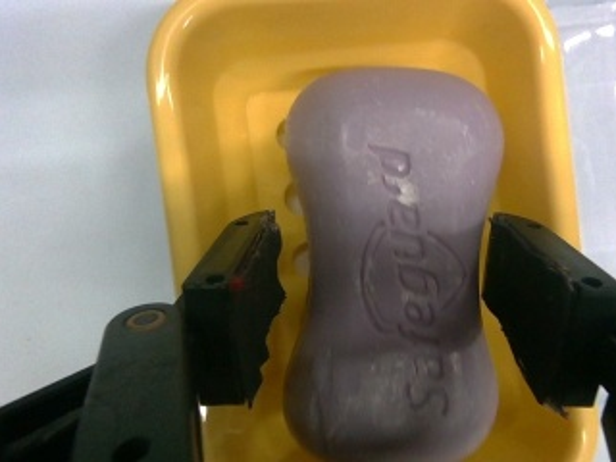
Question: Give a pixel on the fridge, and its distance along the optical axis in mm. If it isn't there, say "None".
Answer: None

Question: The yellow soap dish at (185, 116) is less than 200 millimetres from camera, true? If it isn't there, say "None".
Answer: yes

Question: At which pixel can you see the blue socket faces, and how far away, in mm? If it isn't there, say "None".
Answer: None

